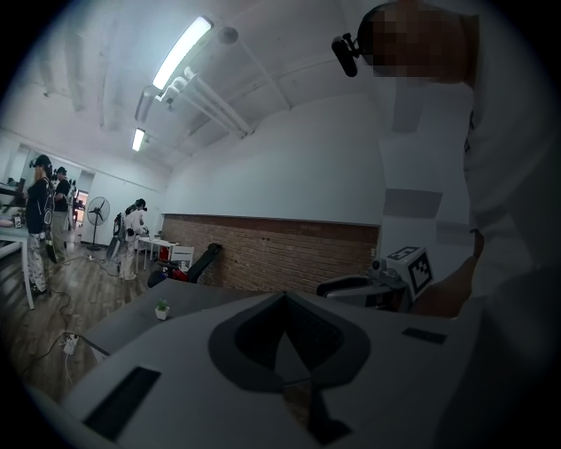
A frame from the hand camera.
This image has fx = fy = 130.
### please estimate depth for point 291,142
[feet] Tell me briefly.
Somewhere near 4.8 feet.

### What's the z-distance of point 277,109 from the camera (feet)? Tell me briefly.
5.5 feet or so.

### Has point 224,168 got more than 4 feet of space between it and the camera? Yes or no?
yes

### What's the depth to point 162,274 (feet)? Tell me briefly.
4.5 feet or so.

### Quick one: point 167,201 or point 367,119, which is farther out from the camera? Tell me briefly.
point 167,201

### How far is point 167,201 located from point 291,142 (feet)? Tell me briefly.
Somewhere around 13.8 feet.

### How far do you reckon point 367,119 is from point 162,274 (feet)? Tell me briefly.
It comes to 10.1 feet.

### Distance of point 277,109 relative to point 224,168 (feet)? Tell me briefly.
Roughly 4.1 feet.

